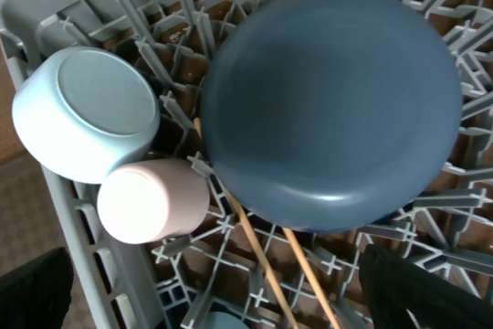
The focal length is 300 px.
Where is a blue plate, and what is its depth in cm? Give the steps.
Location: (330, 110)
Endpoints: (202, 116), (460, 116)
Apparent size = 460 - 202 = 258 px
Real size ≈ 17.4 cm
Depth = focal length × real size / apparent size = 300 × 17.4 / 258 = 20.2 cm
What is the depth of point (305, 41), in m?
0.206
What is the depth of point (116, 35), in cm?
34.1
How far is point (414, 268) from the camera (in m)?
0.075
